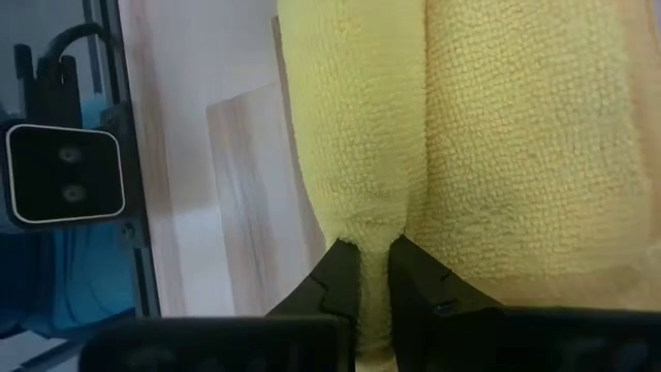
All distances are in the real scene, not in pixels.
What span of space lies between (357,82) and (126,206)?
141 mm

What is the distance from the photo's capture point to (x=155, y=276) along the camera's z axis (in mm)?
173

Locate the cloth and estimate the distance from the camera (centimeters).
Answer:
[374,233], 9.3 centimeters

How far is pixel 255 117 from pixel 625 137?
0.391 ft

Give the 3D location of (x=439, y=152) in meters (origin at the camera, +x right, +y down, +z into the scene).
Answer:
(0.032, -0.010, 0.098)

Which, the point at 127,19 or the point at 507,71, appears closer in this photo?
the point at 507,71

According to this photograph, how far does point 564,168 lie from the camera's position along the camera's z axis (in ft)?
0.29

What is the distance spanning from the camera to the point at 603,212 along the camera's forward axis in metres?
0.09

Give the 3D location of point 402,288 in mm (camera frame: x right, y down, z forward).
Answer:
(18, 25, 82)

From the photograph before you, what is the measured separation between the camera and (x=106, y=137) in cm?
16.6

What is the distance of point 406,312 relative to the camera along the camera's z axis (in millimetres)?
80

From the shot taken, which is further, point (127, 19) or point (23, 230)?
point (127, 19)

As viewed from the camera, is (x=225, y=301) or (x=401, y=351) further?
(x=225, y=301)

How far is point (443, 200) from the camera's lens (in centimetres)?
9.8

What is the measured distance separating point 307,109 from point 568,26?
0.233 ft

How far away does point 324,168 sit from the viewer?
0.10 metres

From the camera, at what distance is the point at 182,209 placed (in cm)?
15.9

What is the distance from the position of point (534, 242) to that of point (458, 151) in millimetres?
32
